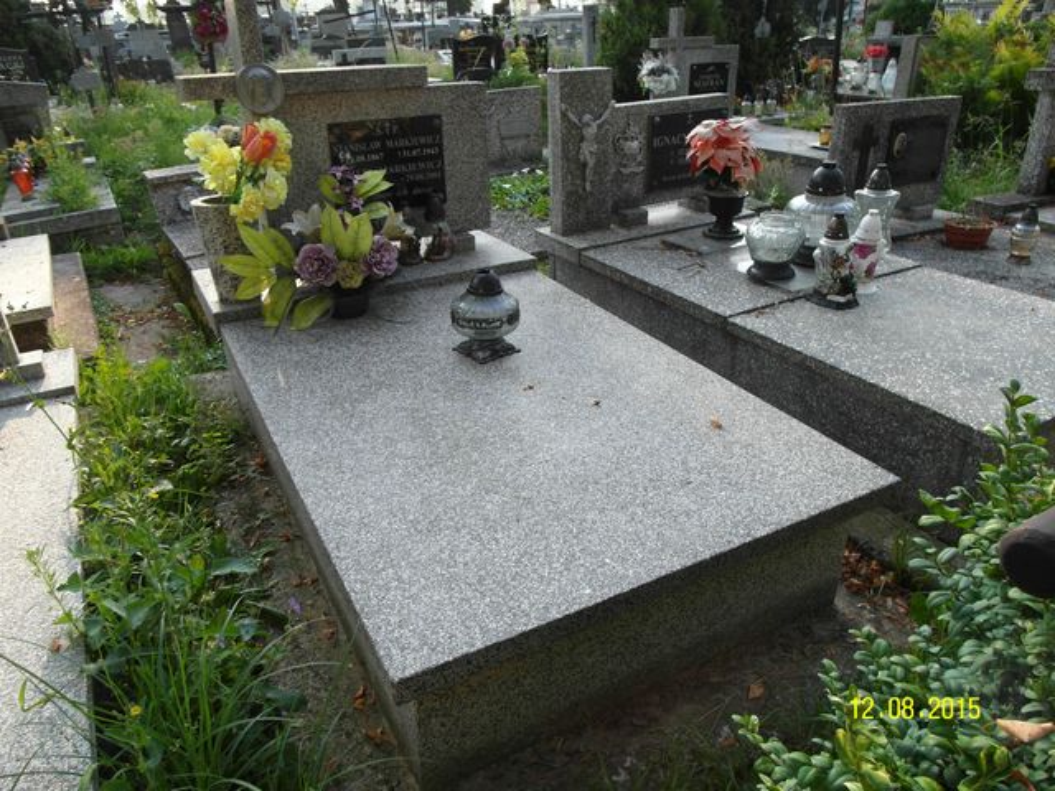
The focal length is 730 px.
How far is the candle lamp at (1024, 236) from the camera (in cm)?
306.2
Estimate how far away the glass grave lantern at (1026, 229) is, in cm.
306.2
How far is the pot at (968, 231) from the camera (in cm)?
348.0
